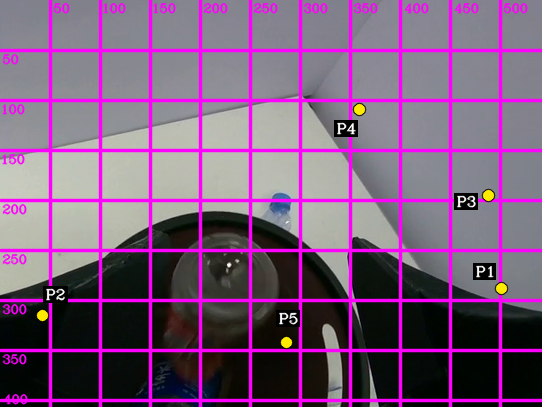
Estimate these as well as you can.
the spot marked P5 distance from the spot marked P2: 9.3 inches
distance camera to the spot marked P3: 21.5 inches
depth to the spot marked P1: 22.8 inches
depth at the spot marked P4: 26.6 inches
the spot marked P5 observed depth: 11.0 inches
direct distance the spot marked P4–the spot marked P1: 16.6 inches
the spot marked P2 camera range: 2.7 inches
